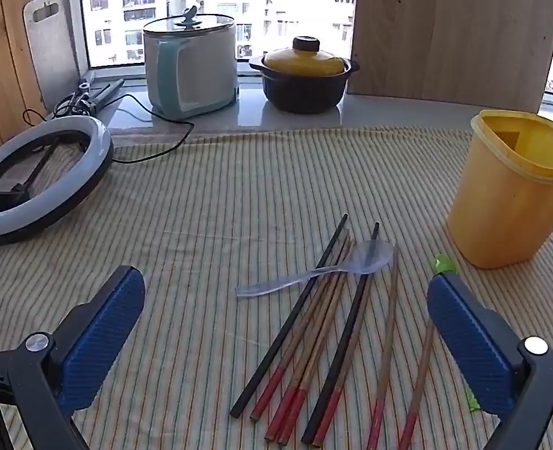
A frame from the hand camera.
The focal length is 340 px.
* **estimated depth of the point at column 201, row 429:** 21 centimeters
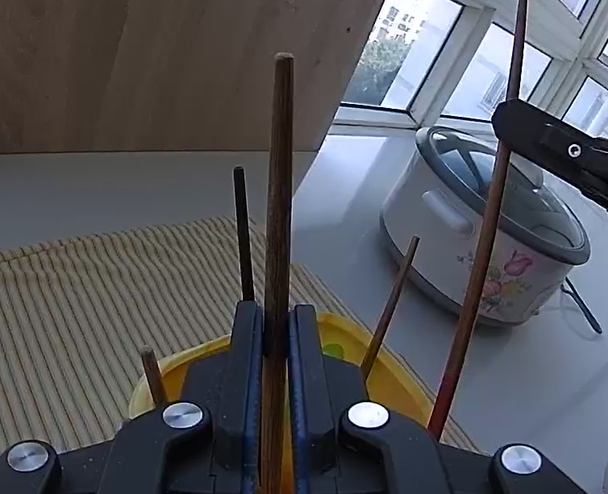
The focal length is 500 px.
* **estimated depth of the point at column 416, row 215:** 57 centimeters
